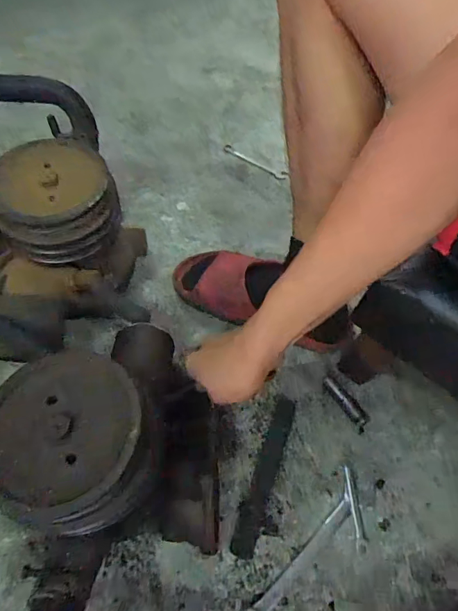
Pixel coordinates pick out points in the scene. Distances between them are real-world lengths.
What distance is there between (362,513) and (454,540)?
0.11 m

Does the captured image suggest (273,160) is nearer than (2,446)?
No

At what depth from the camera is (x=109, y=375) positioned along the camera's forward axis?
0.41 m

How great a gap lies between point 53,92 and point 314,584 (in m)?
0.73

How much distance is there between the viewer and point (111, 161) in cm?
85.0

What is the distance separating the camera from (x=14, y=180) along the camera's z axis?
1.762 feet

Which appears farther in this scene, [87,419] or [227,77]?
[227,77]

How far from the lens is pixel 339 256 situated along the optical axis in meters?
0.31

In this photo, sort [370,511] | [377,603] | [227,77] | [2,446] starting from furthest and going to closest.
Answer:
[227,77]
[370,511]
[377,603]
[2,446]

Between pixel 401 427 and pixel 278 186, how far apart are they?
1.573 feet

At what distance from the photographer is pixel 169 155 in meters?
0.87

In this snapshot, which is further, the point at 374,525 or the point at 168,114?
the point at 168,114

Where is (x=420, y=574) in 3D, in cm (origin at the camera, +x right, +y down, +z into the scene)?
(22.5, 31.5, 50.7)

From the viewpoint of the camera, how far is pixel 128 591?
49.3cm

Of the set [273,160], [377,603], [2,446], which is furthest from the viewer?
[273,160]

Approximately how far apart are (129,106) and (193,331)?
0.55 metres

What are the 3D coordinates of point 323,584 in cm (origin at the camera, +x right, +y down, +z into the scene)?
(11.0, 32.3, 50.0)

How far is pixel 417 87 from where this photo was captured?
0.27 metres

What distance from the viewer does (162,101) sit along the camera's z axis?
939 mm

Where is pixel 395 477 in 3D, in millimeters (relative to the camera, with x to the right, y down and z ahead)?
(215, 222, 559)

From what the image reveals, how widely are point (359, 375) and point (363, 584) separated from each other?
0.841 feet

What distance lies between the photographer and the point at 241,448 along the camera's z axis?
57.5 cm

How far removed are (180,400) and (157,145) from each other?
22.90 inches
